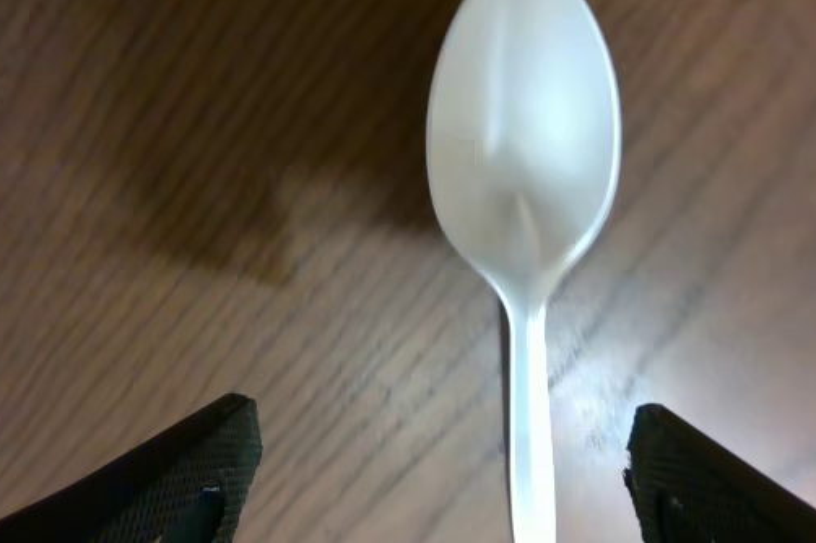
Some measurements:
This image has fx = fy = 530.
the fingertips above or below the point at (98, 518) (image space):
above
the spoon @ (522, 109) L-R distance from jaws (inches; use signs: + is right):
+0.6
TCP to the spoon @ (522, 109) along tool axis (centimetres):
2.8
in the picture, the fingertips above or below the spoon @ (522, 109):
below
